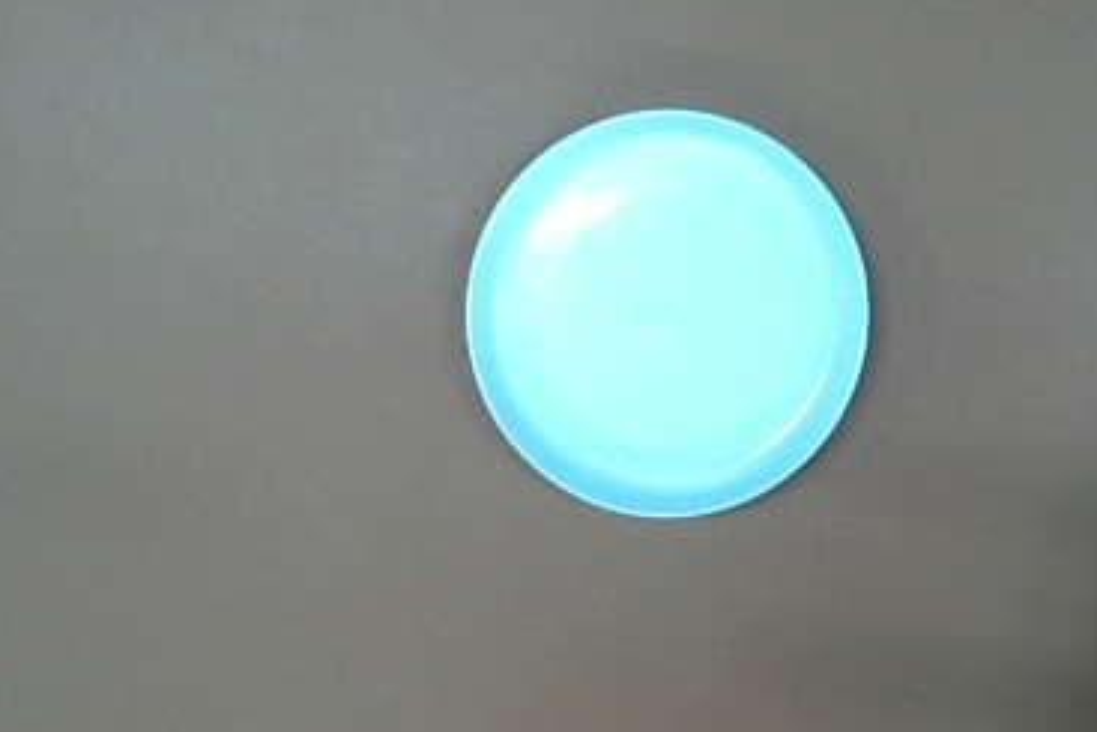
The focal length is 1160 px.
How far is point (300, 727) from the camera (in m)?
0.606
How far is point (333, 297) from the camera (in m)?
0.560
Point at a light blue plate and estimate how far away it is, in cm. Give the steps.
Location: (671, 309)
Edge pixels: (668, 112), (668, 515)
Size in pixels = 515 − 112 = 403 px
True size ≈ 18.5 cm
Depth = focal length × true size / size in pixels = 1160 × 18.5 / 403 = 53.3 cm
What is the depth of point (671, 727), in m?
0.592
